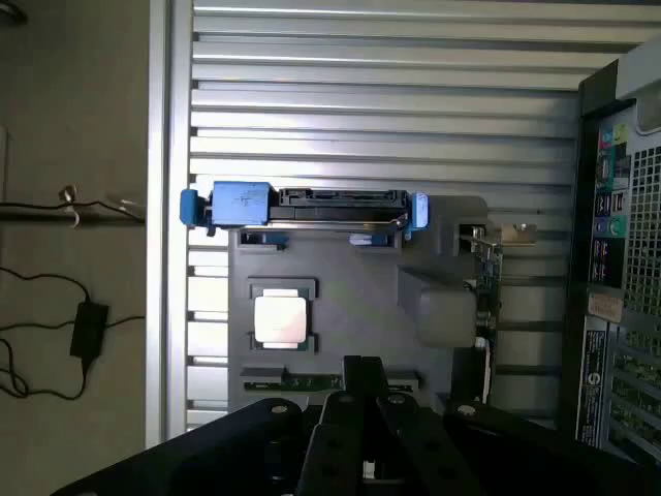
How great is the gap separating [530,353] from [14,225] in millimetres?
1425

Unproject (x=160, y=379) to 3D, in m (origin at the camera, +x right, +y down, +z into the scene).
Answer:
(-0.150, 0.112, 0.357)

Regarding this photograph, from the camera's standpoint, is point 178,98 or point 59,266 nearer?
point 178,98

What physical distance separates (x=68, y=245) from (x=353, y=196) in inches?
50.65

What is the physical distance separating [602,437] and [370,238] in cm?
25.3

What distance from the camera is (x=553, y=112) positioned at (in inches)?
13.42

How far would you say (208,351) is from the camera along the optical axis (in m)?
0.356

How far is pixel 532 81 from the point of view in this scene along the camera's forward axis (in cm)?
34.0

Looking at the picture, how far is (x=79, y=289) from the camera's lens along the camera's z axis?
1205 millimetres

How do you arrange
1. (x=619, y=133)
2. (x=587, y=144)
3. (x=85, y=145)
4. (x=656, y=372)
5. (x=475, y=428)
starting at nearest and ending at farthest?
(x=475, y=428) < (x=656, y=372) < (x=619, y=133) < (x=587, y=144) < (x=85, y=145)

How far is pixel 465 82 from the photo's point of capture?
342mm

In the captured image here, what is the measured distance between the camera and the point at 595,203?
1.051 feet

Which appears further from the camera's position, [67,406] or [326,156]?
[67,406]

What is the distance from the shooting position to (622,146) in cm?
29.4

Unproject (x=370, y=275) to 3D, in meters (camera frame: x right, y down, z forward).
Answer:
(0.034, 0.019, 0.343)

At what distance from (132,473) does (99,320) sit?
1302mm

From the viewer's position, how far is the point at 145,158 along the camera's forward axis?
1.194m

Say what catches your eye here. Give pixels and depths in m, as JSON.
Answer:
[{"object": "processor", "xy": [282, 316], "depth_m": 0.332}, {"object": "hard drive", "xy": [309, 205], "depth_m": 0.195}, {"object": "grey holder", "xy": [341, 310], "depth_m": 0.344}]
